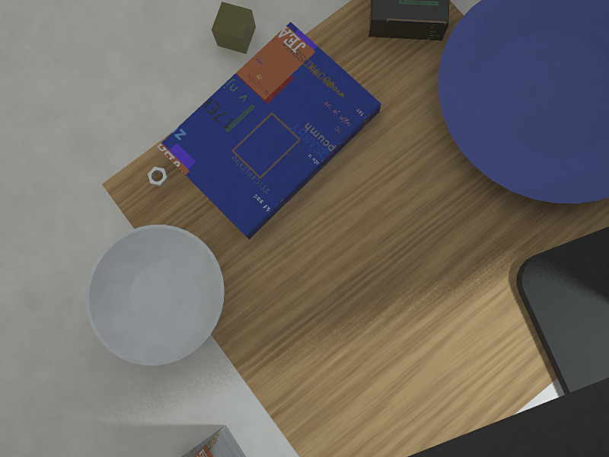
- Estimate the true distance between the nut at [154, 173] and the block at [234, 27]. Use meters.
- 0.153 meters
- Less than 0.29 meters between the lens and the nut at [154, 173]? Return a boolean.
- false
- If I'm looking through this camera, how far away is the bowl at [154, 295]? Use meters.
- 0.487 meters
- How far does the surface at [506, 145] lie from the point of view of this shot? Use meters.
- 0.496 meters
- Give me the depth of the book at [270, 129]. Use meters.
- 0.494 meters
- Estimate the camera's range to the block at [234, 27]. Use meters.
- 0.503 meters
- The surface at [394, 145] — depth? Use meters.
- 0.507 meters
